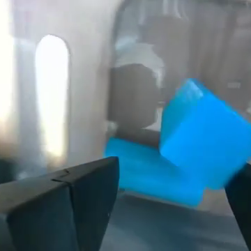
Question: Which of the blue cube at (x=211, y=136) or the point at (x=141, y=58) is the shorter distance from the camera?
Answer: The blue cube at (x=211, y=136).

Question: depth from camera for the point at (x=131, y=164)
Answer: 5.3 inches.

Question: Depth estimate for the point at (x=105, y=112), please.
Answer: 6.0 inches.

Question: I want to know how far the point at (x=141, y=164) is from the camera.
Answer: 5.3 inches.

